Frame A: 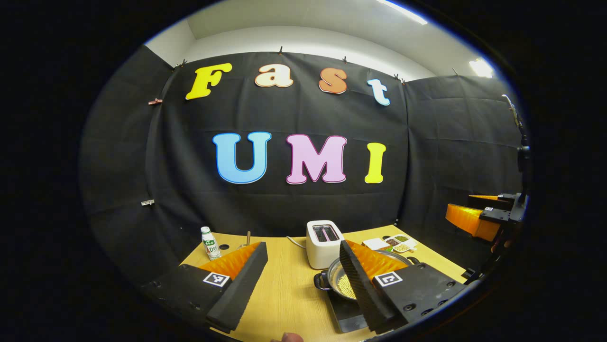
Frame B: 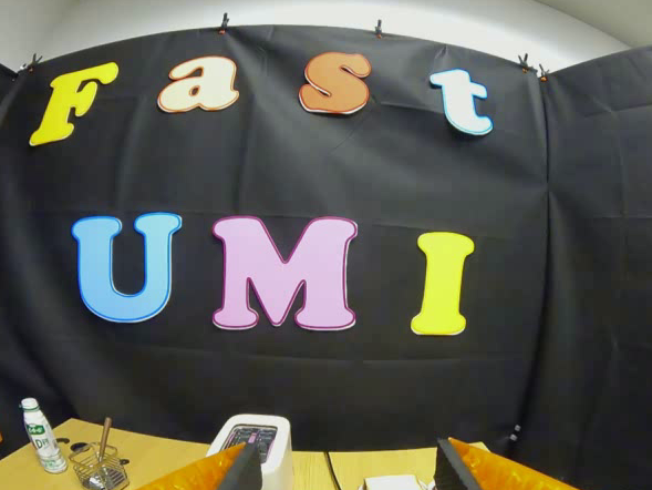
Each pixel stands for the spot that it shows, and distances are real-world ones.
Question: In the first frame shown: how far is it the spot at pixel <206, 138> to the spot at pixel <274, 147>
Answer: It comes to 41.0 cm.

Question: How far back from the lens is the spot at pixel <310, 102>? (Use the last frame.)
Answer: The depth is 100.7 cm.

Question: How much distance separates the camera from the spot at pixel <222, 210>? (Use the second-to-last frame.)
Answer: Approximately 78.0 cm.

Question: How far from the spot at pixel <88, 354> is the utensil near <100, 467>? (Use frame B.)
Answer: They're about 42.7 cm apart.

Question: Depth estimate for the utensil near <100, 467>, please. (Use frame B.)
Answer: 46.0 cm from the camera.

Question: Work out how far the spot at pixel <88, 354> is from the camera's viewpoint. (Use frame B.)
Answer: 79.7 cm, roughly.

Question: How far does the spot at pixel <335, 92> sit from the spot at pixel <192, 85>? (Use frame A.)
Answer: Just about 98.0 cm.

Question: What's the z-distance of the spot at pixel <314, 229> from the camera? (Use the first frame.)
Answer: I'd estimate 59.8 cm.

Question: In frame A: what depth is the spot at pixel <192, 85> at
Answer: I'd estimate 66.0 cm.

